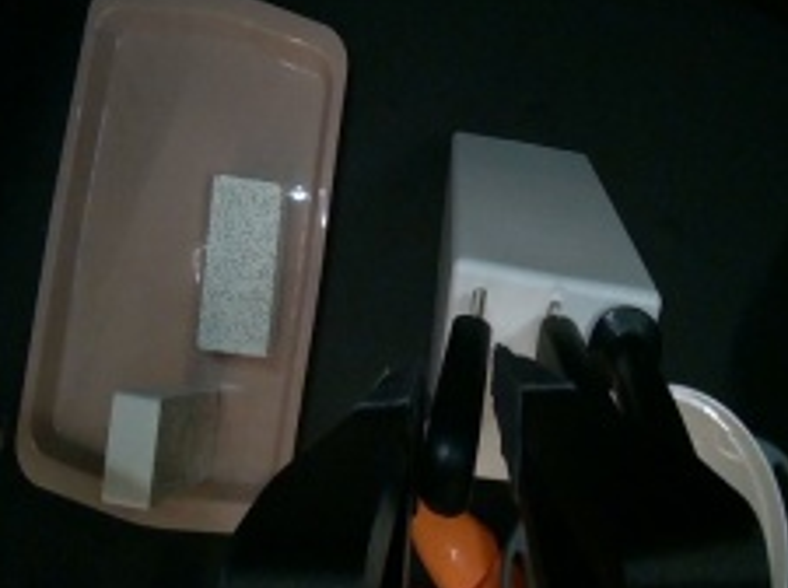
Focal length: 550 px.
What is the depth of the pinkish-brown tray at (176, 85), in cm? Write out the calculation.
Real size ~ 15.0 cm
Opposite edges: (52, 236), (318, 278)
Apparent size = sqrt((318 - 52)**2 + (278 - 236)**2) = 269 px
Distance from the camera = focal length * real size / apparent size = 550 * 15.0 / 269 = 30.7 cm
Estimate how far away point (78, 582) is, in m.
0.300
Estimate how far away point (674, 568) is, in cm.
7.1
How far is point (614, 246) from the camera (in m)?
0.208
